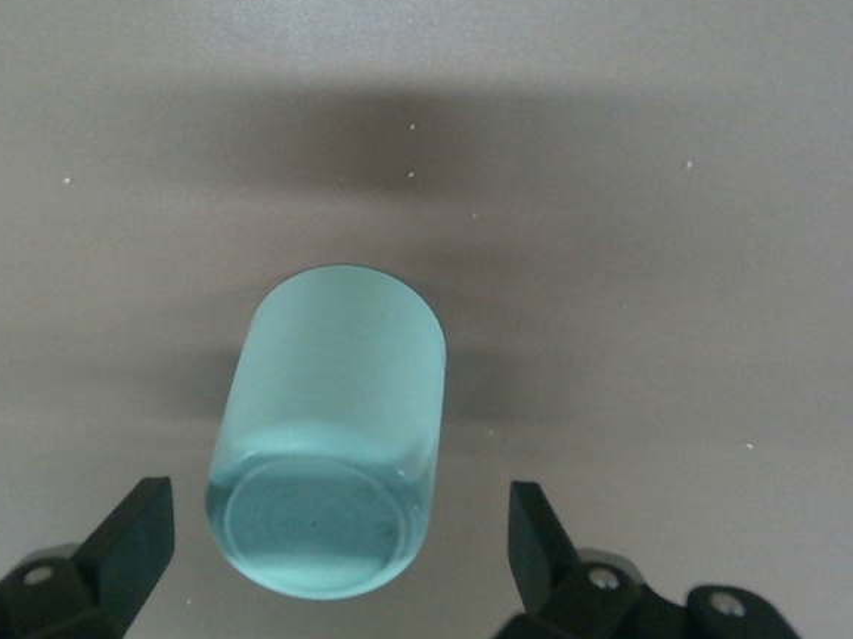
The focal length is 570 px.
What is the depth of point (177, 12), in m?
0.17
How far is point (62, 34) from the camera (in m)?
0.17
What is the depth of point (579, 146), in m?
0.18
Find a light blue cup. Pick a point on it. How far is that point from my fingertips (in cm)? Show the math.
Where the fingertips would meet: at (346, 495), depth ~ 16.4 cm
Light blue cup: at (323, 465), depth ~ 13.0 cm
Forward = object depth - fingertip depth = 13.0 - 16.4 = -3.4 cm
Right of the fingertips ~ -0.3 cm
Down from the fingertips ~ -1.9 cm
Total distance = sqrt(forward**2 + right**2 + down**2) = sqrt((-3.4)**2 + (-0.3)**2 + (-1.9)**2) = 3.9 cm
